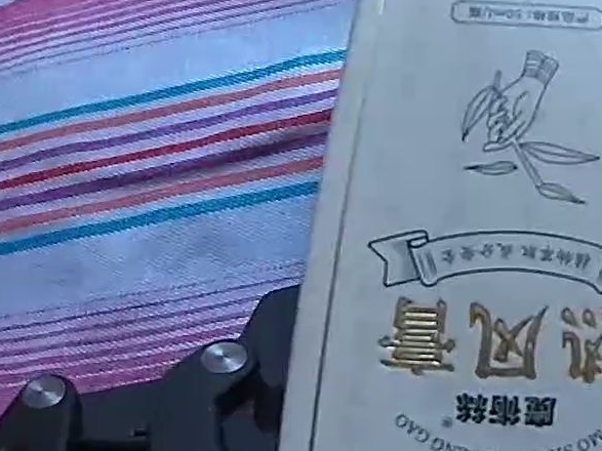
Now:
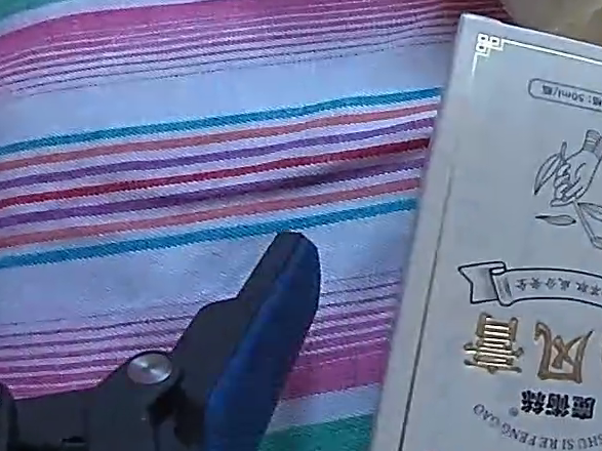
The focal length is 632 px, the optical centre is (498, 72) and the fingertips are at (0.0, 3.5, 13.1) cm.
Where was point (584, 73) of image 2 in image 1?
out of view
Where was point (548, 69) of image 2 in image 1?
out of view
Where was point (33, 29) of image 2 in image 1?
out of view
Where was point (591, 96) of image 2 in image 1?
[531, 10]
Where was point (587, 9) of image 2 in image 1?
out of view
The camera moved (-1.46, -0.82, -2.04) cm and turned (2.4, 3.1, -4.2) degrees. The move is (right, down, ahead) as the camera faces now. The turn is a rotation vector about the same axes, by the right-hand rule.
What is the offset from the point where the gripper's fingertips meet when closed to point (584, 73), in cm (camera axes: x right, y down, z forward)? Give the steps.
In image 1: out of view, so can't triangulate
Estimated depth: about 11.5 cm
Right of the camera = (x - centre x) * depth / focal length = (584 - 498) * 11.5 / 632 = 1.6 cm
Down from the camera = (y - centre y) * depth / focal length = (73 - 72) * 11.5 / 632 = 0.0 cm
From the fingertips = (right, down, depth) - fingertips = (1.6, 0.0, 11.5) - (0.0, 3.5, 13.1) = (1.6, -3.5, -1.6) cm
Would the fingertips close on that exact spot? no
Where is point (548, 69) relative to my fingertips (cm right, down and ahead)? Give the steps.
In image 1: out of view, so can't triangulate
Estimated depth: about 11.4 cm
Right of the camera = (x - centre x) * depth / focal length = (548 - 498) * 11.4 / 632 = 0.9 cm
Down from the camera = (y - centre y) * depth / focal length = (69 - 72) * 11.4 / 632 = -0.1 cm
From the fingertips = (right, down, depth) - fingertips = (0.9, -0.1, 11.4) - (0.0, 3.5, 13.1) = (0.9, -3.6, -1.7) cm
Would the fingertips close on that exact spot? no
